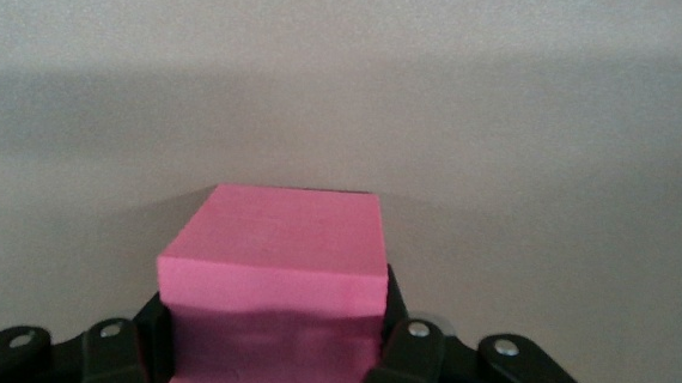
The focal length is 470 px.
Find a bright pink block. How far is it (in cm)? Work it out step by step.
Location: (274, 274)
Opposite edges: (160, 295), (385, 295)
Span in the image = 385 − 160 = 225 px
Actual span ≈ 5.8 cm
Depth = focal length × actual span / span in the image = 470 × 5.8 / 225 = 12.1 cm
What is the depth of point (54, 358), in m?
0.105
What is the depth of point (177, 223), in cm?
17.7
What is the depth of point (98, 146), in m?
0.170
